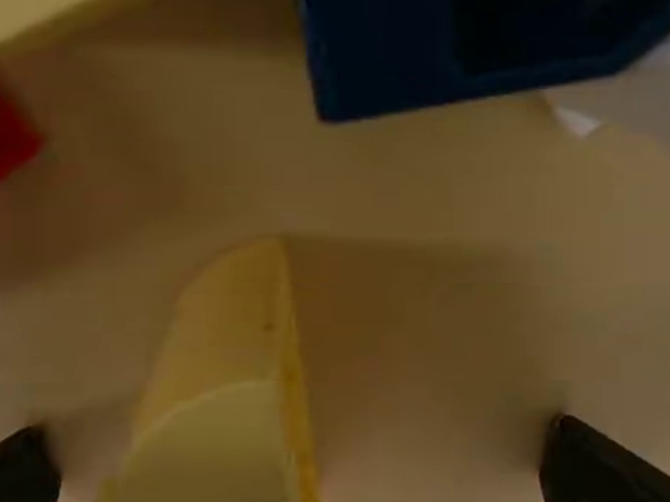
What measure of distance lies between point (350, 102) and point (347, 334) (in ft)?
0.17

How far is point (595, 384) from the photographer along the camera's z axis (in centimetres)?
9.3

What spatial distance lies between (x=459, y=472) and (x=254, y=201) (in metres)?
0.06

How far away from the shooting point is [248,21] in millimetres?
68

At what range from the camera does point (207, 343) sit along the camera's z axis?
6.0 cm

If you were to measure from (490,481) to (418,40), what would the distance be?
0.08 meters

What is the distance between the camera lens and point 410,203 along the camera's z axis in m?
0.08

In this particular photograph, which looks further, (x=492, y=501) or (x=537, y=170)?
(x=492, y=501)

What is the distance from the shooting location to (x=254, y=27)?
6.8cm

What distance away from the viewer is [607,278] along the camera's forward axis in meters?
0.09

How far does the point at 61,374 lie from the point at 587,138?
0.266 ft

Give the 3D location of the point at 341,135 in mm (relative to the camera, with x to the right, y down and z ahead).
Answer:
(1, -15, 74)

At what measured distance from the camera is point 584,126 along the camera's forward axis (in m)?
0.07

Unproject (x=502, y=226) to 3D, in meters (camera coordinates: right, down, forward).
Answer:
(0.022, -0.003, 0.081)

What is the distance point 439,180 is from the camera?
0.255 ft

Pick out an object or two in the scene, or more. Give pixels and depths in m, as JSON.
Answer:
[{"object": "dark blue block", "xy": [403, 8], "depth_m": 0.036}, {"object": "pale yellow curved block", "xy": [223, 478], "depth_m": 0.055}]

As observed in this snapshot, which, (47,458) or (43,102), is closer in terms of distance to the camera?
(43,102)
